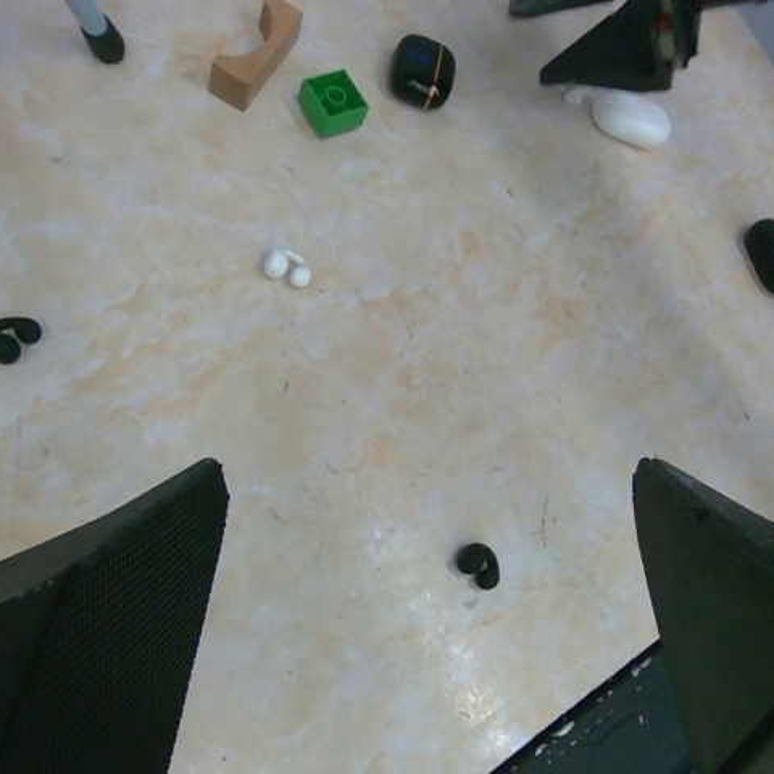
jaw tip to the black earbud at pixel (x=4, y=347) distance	11 in
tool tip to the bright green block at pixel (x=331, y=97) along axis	14 in
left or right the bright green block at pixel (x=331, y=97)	left
